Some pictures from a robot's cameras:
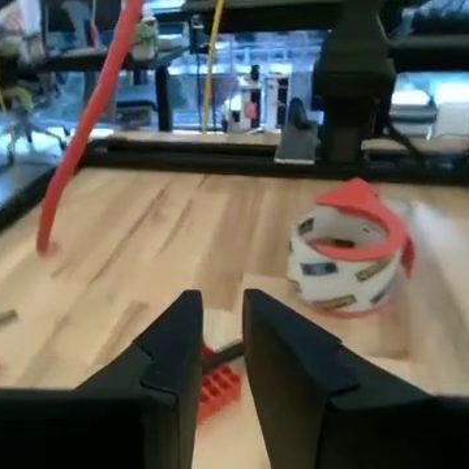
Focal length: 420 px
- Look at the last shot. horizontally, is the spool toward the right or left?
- right
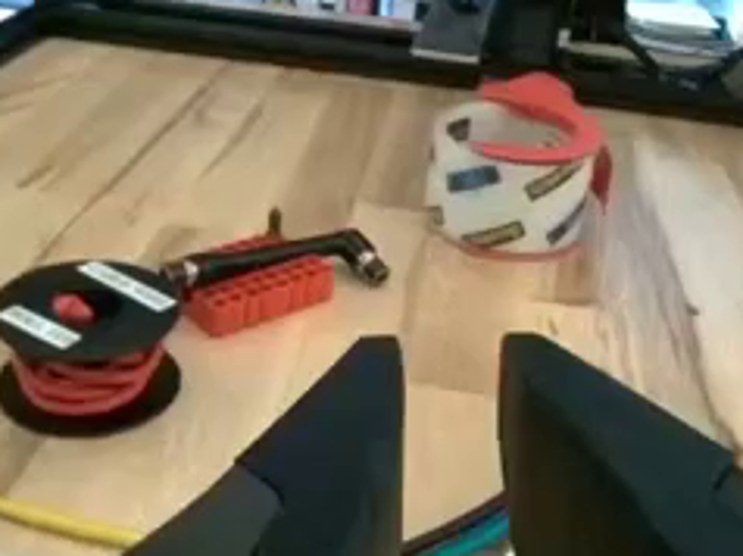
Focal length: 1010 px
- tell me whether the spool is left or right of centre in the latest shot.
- left
